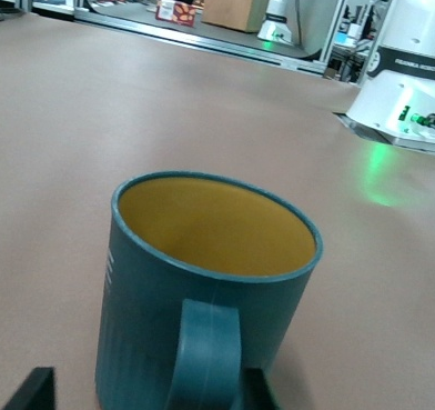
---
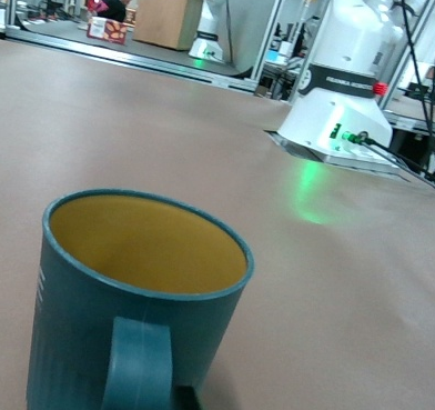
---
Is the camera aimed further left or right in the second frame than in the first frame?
right
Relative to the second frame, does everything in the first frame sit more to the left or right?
right
